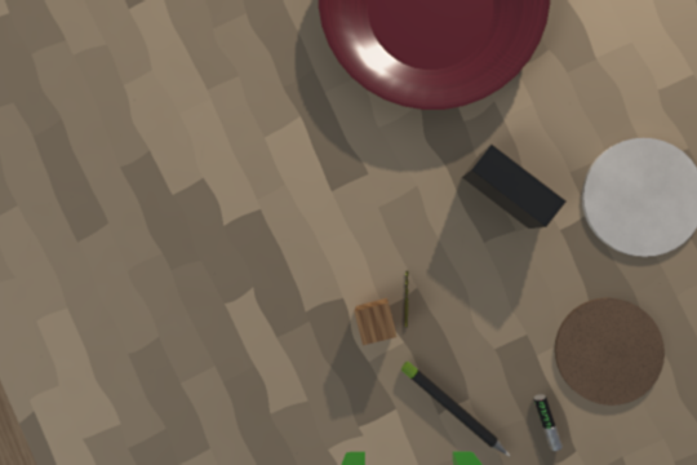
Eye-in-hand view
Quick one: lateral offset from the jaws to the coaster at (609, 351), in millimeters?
Right: 188 millimeters
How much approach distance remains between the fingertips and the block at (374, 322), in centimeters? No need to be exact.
18 centimeters
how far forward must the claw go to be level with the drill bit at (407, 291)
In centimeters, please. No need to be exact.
21 centimeters
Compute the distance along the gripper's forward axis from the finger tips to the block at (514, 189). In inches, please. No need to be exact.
7 inches
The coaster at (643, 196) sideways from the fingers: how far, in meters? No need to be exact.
Right: 0.22 meters
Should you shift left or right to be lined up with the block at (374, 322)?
Left
